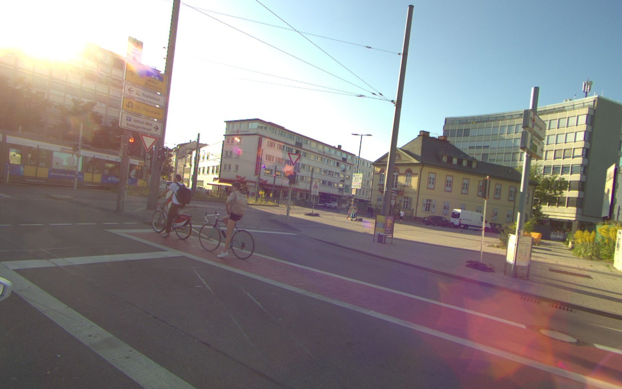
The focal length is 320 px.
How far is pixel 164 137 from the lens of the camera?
661 inches

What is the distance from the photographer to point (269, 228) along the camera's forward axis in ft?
51.5

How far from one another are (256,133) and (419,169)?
3314cm

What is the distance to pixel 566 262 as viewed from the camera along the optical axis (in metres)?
15.4

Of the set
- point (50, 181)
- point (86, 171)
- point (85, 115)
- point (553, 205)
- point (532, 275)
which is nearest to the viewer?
point (532, 275)

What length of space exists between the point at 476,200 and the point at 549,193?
17712 mm

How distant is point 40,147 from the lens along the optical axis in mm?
22269

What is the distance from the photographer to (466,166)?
54.6 meters

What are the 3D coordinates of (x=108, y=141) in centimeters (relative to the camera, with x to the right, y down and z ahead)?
(-2861, -829, 4491)

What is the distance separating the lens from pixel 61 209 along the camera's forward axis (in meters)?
12.1

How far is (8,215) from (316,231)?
12251 mm

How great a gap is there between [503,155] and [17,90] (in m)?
89.8

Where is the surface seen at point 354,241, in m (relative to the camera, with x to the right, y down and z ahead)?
(1.87, 1.67, 14.30)

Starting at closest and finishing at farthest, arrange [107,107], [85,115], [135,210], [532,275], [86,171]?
1. [532,275]
2. [135,210]
3. [86,171]
4. [85,115]
5. [107,107]

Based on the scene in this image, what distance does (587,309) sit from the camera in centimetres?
734

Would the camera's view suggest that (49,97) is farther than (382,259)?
Yes

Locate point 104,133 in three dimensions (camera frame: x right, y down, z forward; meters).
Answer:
(-28.21, -9.07, 43.34)

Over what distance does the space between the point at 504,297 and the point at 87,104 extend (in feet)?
169

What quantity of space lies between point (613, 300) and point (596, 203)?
75623 mm

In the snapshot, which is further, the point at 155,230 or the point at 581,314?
the point at 155,230

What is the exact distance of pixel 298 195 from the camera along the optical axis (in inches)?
3060

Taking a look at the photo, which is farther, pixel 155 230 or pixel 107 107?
pixel 107 107

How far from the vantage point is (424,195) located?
5105 cm
